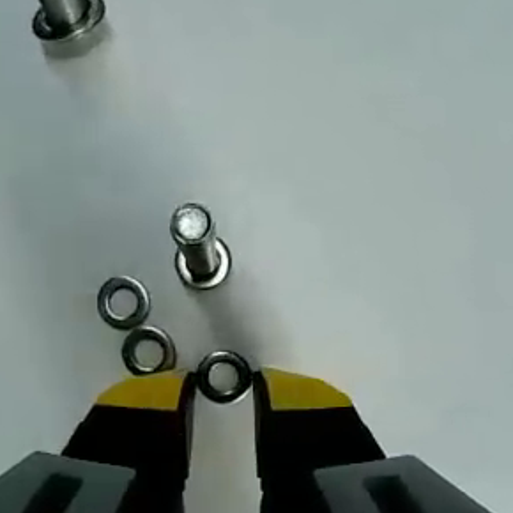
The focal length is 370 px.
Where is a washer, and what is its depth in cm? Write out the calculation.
Location: (121, 283)
Endpoints: (123, 276), (123, 328)
Apparent size = 328 - 276 = 52 px
Real size ~ 1.9 cm
Depth = focal length * real size / apparent size = 370 * 1.9 / 52 = 13.5 cm
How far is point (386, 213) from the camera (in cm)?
13.9
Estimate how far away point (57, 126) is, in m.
0.153
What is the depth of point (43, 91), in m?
0.159
